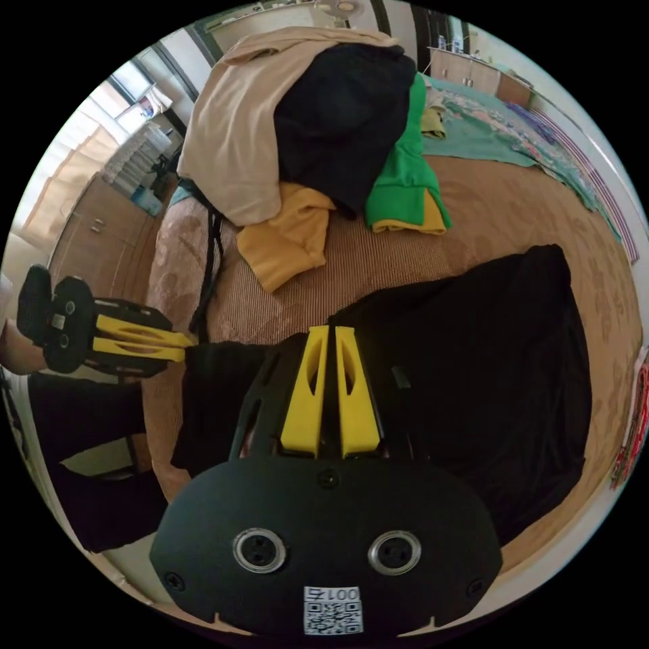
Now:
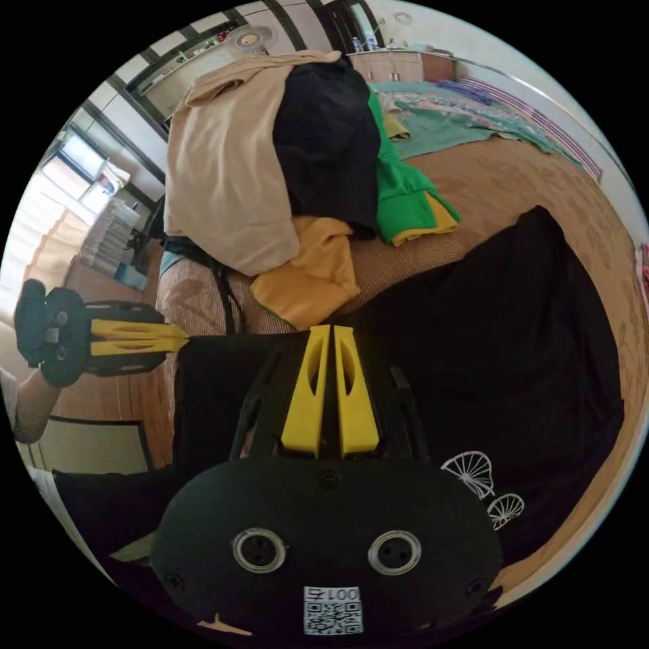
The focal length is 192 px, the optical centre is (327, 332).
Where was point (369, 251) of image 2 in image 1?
[347, 230]
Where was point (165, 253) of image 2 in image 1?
[178, 188]
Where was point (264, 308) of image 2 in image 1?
[242, 258]
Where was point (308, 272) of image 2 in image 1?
[282, 234]
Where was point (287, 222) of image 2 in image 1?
[272, 187]
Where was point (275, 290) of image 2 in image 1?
[252, 243]
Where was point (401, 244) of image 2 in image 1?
[381, 231]
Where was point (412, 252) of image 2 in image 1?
[388, 242]
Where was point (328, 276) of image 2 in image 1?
[300, 241]
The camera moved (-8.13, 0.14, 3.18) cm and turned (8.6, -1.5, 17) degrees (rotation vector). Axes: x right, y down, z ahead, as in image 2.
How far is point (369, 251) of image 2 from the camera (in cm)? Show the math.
In image 1: (347, 230)
Lens distortion: too large to triangulate
Depth by eye ≈ 34.0 cm
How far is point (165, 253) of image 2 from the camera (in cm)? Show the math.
In image 1: (178, 188)
Lens distortion: too large to triangulate
Depth by eye ≈ 47.5 cm
